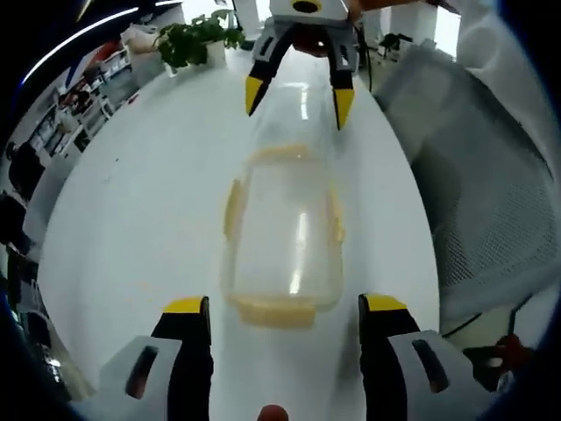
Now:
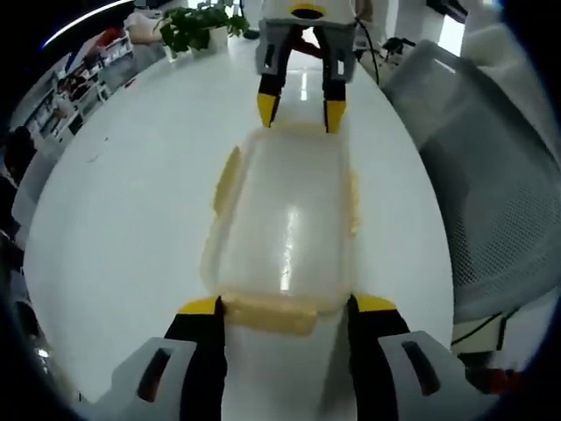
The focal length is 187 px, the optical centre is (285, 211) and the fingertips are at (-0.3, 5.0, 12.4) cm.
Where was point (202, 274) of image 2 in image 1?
[219, 281]
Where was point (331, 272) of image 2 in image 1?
[323, 274]
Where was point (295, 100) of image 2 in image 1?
[294, 117]
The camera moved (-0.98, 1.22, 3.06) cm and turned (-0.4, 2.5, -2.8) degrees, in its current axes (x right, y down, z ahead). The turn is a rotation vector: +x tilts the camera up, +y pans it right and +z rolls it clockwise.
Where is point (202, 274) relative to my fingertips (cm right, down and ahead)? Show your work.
Match in image 1: (219, 281)
Lens distortion: too large to triangulate
Estimated depth: about 13.3 cm
Right of the camera: about -6.6 cm
Down from the camera: about 5.0 cm
Offset = (right, down, depth) - fingertips = (-6.6, 5.0, 13.3) - (-0.3, 5.0, 12.4) = (-6.3, 0.0, 0.9) cm
Between the fingers? no
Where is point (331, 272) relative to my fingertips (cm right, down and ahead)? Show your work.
Match in image 1: (323, 274)
Lens distortion: small
Corrected for the turn = (323, 274) rotated by (0.4, -2.5, 2.8) degrees = (311, 274)
Parallax in x = 311 - 331 = -20 px
Pixels from centre = 311 - 285 = 26 px
Depth = (focal length * move right - pixels from centre * move ahead) / parallax = (187 * (-0.98) - 26 * 3.06) / (-20) = (-183.26 - 79.56) / (-20) = -262.82 / (-20) = 13.1 cm
Right of the camera: about 3.5 cm
Down from the camera: about 4.6 cm
Offset = (right, down, depth) - fingertips = (3.5, 4.6, 13.1) - (-0.3, 5.0, 12.4) = (3.8, -0.4, 0.7) cm
Between the fingers? maybe
